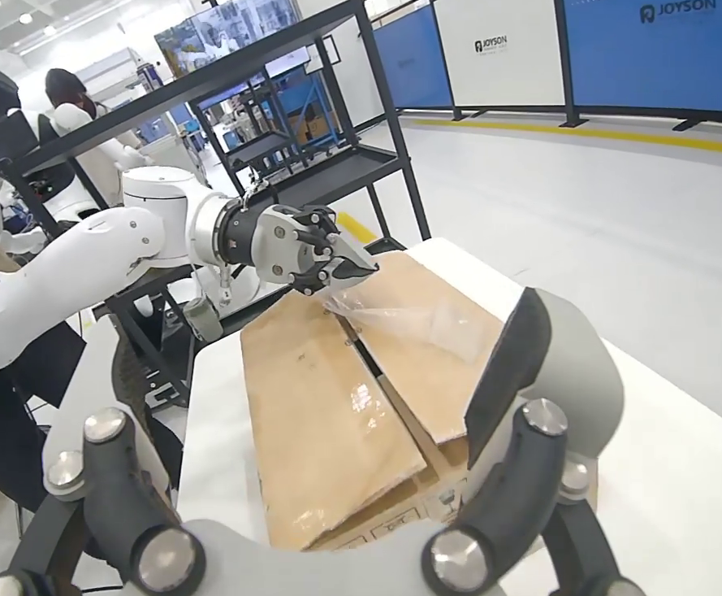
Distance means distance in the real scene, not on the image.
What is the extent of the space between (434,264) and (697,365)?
84.6 cm

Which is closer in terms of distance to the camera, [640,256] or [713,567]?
[713,567]

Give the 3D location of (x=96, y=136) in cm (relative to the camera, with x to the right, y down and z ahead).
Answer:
(-53.4, -31.6, 73.3)

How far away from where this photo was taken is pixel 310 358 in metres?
0.389

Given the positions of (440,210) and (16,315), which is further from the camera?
(440,210)

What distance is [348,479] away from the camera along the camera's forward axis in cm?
27.1

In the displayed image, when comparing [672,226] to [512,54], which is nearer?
[672,226]

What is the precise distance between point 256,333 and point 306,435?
0.611 ft

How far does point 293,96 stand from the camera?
345.9 centimetres

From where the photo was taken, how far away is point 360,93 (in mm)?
3988

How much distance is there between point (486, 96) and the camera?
319.5cm

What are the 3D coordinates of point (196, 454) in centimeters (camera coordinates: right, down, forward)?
(-24.5, 23.5, 57.6)

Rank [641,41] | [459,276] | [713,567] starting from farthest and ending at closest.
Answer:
1. [641,41]
2. [459,276]
3. [713,567]

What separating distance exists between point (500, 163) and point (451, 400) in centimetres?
254.5

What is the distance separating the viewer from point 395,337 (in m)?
0.374

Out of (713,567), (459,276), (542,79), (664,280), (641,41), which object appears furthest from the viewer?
(542,79)

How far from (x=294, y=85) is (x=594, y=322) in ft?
10.430

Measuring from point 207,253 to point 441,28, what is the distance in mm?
3665

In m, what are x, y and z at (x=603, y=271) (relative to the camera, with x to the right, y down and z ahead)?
(0.868, -0.078, 1.475)

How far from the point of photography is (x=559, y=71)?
2.542 m

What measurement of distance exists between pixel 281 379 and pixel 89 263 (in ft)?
0.750

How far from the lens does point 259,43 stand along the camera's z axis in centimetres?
75.5

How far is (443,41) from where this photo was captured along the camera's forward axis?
327.9 cm
